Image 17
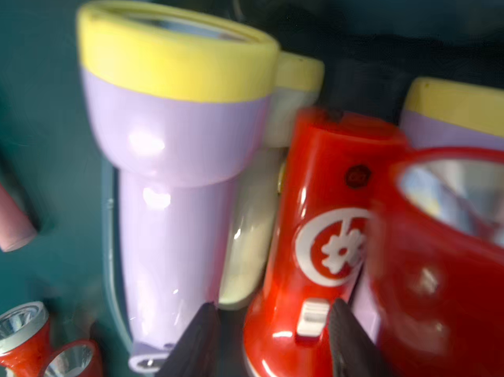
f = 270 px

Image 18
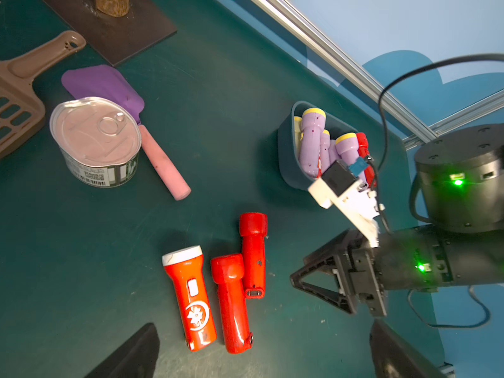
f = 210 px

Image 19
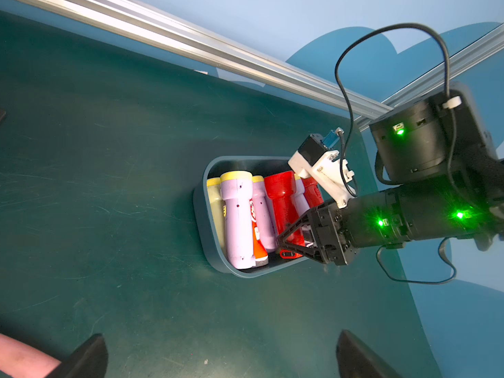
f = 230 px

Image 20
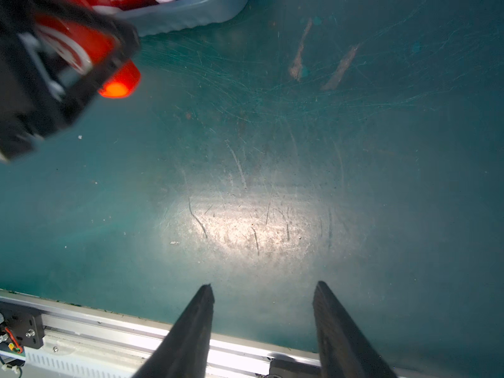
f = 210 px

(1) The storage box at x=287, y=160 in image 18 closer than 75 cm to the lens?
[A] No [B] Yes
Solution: B
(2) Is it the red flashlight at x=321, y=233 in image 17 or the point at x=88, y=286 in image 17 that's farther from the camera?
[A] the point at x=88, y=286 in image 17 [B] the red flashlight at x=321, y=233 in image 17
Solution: A
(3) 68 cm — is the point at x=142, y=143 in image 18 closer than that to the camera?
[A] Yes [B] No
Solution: A
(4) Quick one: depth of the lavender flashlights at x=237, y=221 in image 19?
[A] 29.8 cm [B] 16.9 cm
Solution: A
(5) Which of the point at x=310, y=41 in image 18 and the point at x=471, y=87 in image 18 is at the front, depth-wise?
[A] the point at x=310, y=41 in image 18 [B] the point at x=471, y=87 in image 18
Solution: A
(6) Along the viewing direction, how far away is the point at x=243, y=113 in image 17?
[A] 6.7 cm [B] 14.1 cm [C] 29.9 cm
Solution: A
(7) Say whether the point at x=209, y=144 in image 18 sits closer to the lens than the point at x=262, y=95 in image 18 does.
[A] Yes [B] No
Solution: A
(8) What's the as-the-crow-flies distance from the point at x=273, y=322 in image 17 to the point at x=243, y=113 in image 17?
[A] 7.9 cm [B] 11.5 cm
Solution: A
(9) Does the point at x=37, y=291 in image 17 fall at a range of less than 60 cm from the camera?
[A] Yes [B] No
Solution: A
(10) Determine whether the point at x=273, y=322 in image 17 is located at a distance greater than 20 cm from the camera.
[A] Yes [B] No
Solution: B
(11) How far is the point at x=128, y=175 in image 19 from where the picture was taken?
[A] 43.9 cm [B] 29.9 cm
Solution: B
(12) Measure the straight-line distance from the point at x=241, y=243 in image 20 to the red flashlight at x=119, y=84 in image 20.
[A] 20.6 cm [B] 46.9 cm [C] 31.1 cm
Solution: A
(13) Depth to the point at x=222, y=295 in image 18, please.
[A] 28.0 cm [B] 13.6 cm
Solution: A
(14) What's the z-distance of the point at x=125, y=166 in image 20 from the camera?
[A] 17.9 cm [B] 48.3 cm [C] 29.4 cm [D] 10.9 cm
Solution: C
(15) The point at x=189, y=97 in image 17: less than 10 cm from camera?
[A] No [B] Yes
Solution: B
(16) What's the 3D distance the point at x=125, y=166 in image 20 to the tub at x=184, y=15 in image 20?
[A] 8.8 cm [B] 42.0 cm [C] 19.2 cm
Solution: C
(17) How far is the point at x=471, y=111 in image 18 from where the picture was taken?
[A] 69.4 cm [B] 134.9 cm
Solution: A
